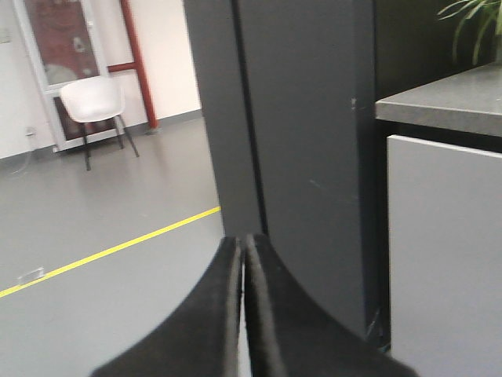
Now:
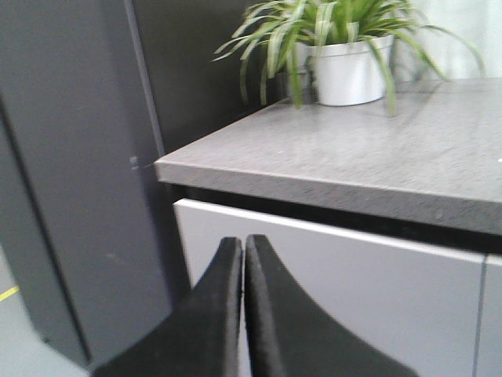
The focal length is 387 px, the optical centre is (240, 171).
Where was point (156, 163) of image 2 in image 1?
[375, 104]
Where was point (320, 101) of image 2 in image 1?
out of view
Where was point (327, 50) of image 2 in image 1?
out of view
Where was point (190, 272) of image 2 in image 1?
[389, 197]
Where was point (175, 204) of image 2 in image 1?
[388, 137]
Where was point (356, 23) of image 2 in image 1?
out of view
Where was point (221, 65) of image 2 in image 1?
[438, 26]
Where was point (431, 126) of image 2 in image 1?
out of view
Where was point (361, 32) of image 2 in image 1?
out of view
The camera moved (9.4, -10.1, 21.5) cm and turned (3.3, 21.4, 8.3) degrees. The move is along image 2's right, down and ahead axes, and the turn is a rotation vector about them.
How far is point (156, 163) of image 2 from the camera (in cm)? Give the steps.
Match in image 1: (375, 104)
Lens distortion: small
Corrected for the turn = (375, 104) rotated by (-3.3, -21.4, -8.3) degrees = (217, 122)
Disparity in x = 217 − 156 = 61 px
Pixels from centre = 217 − 240 = -23 px
Depth = (focal length × move right − pixels from centre × move ahead) ÷ disparity = (387 × 9.4 − (-23) × 21.5) ÷ 61 = (3637.8 − (-494.5)) ÷ 61 = 4132.3 ÷ 61 = 67.7 cm
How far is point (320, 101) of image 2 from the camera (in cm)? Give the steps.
Match in image 1: out of view, so can't triangulate
Estimated depth ≈ 89.1 cm
